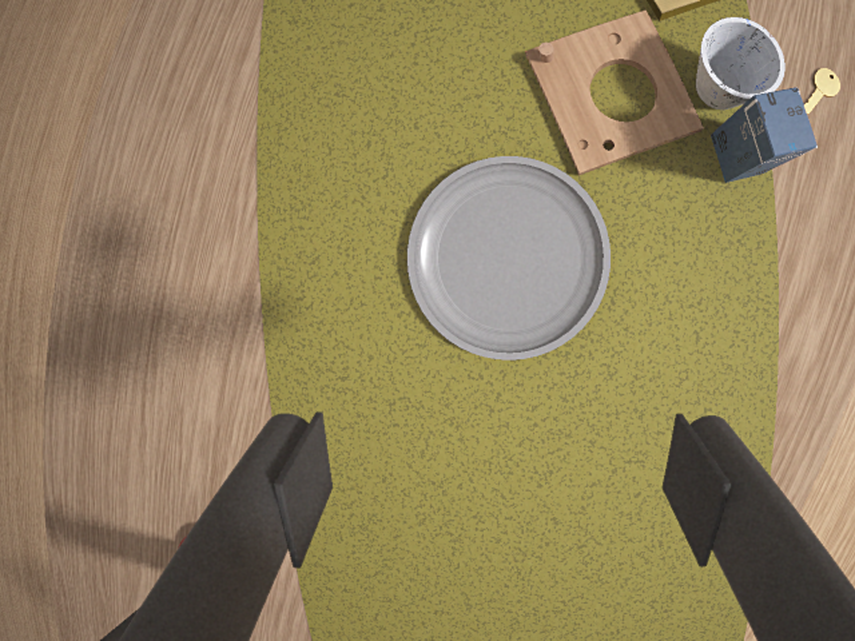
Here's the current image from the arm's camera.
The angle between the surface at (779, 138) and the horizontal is 0 deg.
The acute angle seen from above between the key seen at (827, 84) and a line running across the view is 48 deg.
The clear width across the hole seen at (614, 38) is 0.4 in.
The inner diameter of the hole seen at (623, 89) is 1.9 in.
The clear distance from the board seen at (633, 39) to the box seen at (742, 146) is 0.3 in.
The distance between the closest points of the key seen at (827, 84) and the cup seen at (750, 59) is 1.9 in.
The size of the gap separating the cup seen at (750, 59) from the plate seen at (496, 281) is 4.3 in.
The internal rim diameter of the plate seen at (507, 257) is 5.1 in.
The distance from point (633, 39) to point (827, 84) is 6.1 in.
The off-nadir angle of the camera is 15 deg.
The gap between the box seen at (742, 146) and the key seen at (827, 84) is 2.0 in.
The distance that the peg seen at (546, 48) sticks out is 0.6 in.
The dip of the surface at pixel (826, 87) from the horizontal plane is 1 deg.
